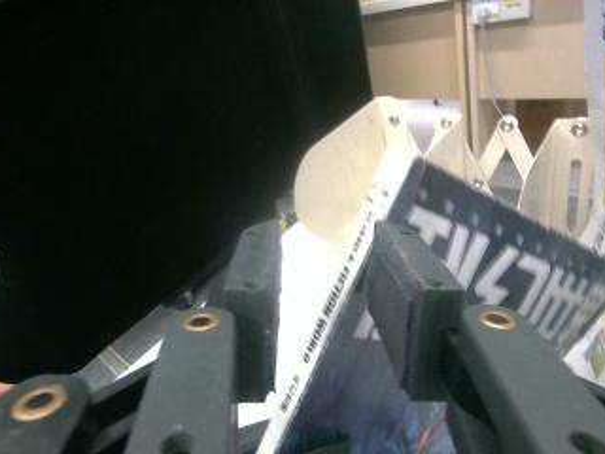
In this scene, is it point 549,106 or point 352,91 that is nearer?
point 352,91

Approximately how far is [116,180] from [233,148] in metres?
0.420

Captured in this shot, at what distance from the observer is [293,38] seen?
136.8 centimetres

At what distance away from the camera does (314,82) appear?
143.1 centimetres

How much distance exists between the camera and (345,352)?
11.8cm

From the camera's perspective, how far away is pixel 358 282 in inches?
4.40

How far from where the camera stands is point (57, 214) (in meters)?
0.999

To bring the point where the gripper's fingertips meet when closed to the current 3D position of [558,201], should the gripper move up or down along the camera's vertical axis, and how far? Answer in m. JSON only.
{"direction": "up", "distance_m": 0.026}

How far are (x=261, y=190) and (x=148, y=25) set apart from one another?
0.649m

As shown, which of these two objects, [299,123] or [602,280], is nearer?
[602,280]

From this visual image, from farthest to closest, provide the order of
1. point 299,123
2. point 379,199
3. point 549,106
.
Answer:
point 549,106, point 299,123, point 379,199

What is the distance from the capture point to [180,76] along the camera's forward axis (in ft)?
3.884

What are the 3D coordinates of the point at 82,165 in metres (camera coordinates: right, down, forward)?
(-0.558, -0.156, 1.020)

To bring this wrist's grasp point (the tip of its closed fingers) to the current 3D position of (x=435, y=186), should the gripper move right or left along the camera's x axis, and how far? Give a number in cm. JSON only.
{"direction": "right", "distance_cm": 3.2}

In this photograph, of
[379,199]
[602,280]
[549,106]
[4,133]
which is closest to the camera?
[379,199]

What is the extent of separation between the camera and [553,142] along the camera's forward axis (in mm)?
288

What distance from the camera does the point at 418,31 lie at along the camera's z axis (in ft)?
4.989

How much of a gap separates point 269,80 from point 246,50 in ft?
0.441

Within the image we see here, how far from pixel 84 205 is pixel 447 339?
3.736ft

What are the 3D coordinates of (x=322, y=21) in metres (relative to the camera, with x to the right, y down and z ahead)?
(0.061, -0.643, 1.289)

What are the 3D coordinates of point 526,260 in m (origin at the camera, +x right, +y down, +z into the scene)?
(0.082, 0.012, 0.154)

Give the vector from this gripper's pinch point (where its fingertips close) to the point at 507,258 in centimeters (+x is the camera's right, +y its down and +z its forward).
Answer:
(6.7, 0.4, 3.3)

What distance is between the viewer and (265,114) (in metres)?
1.455

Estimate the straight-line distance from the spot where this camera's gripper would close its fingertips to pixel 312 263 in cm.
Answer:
36.7

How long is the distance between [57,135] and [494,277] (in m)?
1.079
